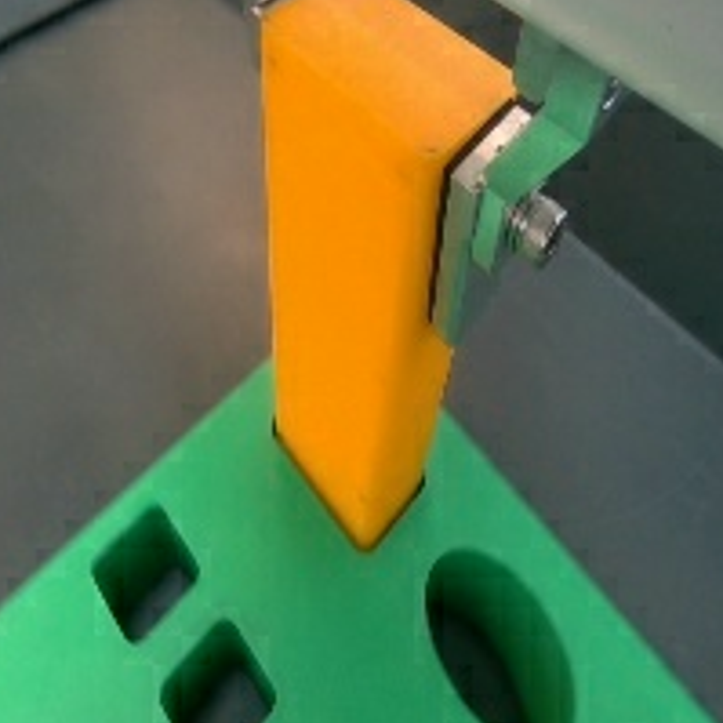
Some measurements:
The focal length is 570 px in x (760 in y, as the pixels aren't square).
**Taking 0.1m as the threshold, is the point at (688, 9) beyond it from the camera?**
Nope

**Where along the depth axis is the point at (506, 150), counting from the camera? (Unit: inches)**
~4.3in

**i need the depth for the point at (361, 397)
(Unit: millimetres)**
~152mm

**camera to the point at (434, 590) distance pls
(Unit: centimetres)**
~22.4cm

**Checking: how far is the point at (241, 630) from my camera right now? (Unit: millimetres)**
~180mm

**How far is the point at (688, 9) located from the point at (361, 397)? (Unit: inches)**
~3.9in

